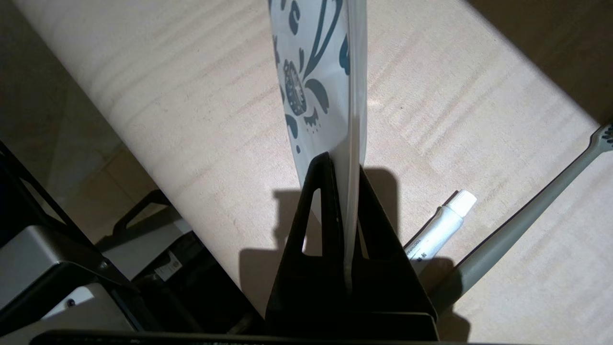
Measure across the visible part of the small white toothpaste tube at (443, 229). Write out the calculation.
Physical size ≈ 1.3 cm
Edge pixels: (431, 218), (451, 236)
Apparent size = √((451 − 431)² + (236 − 218)²) = 27 px
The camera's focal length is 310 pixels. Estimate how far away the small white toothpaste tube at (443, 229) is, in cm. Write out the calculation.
Distance from the camera = focal length × physical size / apparent size = 310 × 1.3 / 27 = 14.9 cm
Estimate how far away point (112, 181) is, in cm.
101.6
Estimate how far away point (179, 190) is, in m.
0.181
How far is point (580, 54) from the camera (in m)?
0.164
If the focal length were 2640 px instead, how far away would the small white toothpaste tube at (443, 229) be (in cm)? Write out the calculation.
Distance from the camera = focal length × physical size / apparent size = 2640 × 1.3 / 27 = 127.1 cm
